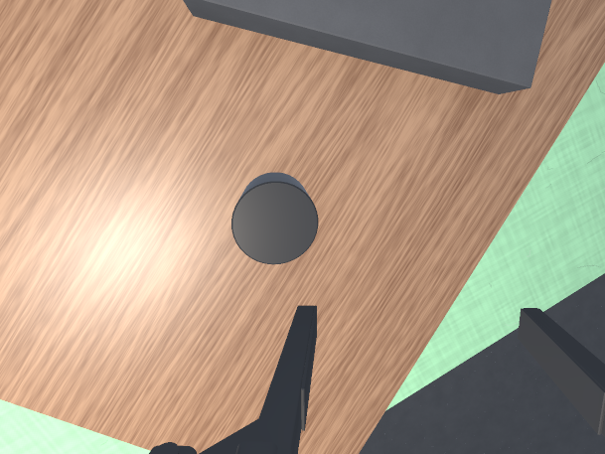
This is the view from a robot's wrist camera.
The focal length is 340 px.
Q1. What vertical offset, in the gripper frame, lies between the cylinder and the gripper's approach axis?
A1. Up by 1.4 centimetres.

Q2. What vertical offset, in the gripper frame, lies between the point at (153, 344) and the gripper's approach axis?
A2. Down by 8.3 centimetres.

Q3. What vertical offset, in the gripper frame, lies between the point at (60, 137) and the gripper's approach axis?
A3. Up by 5.6 centimetres.

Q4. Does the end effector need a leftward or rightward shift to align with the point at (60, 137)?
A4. Left.

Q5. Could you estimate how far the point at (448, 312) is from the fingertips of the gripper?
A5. ~18.5 centimetres.

